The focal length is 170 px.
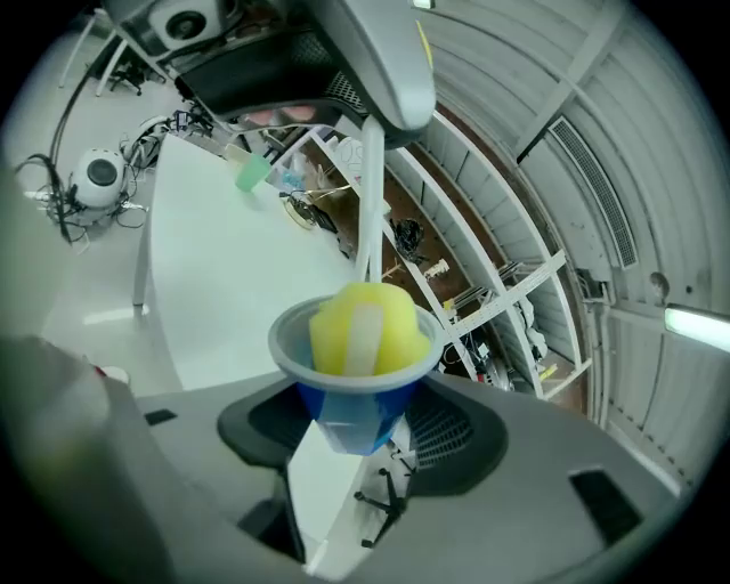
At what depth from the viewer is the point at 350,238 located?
192.0 centimetres

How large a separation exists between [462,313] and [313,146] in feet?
8.889

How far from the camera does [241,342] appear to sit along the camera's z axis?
0.198 meters

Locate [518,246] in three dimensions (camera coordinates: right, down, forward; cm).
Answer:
(131.4, -34.2, 115.2)

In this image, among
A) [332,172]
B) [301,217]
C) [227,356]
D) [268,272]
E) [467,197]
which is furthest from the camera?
[332,172]

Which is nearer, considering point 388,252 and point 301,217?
point 301,217

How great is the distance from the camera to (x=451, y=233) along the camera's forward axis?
4.459 feet

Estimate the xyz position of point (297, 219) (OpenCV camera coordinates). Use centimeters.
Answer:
(-24.0, -24.7, 58.3)

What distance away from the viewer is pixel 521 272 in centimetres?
129.8

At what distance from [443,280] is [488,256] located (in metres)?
0.537

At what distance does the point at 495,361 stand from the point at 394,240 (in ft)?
4.444

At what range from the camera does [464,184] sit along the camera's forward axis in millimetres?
1364

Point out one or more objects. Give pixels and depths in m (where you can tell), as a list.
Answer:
- white stem (371, 195): 0.070 m
- small blue cup (343, 416)

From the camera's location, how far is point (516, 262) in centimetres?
133.3

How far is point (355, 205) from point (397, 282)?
994 millimetres

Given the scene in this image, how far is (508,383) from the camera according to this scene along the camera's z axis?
1.036 metres

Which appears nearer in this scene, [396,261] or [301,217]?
[301,217]

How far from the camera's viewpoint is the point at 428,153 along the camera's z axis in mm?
1520
